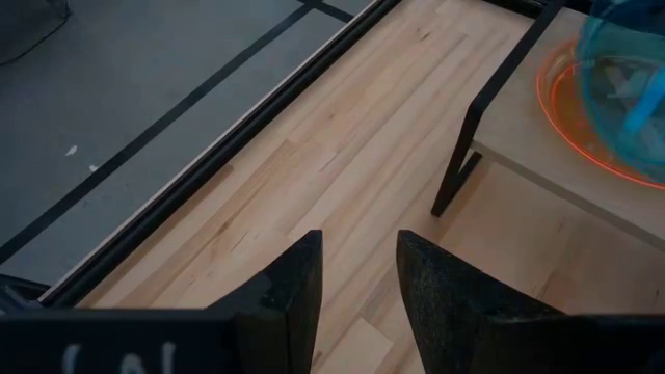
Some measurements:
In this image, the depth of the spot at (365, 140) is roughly 45.2 centimeters.
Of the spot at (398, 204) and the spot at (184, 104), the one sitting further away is the spot at (184, 104).
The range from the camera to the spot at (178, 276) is 37.9 centimeters.
